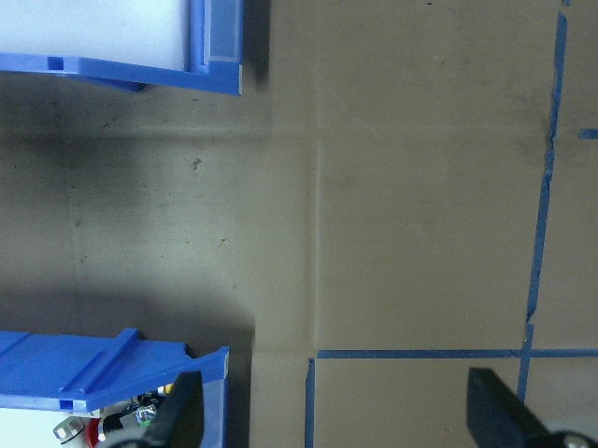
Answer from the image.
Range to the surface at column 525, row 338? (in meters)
0.474

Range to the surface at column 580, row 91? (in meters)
0.423

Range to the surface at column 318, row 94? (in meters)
0.421

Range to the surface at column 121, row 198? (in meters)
0.439

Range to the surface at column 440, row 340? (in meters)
0.473

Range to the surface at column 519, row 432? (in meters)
0.110

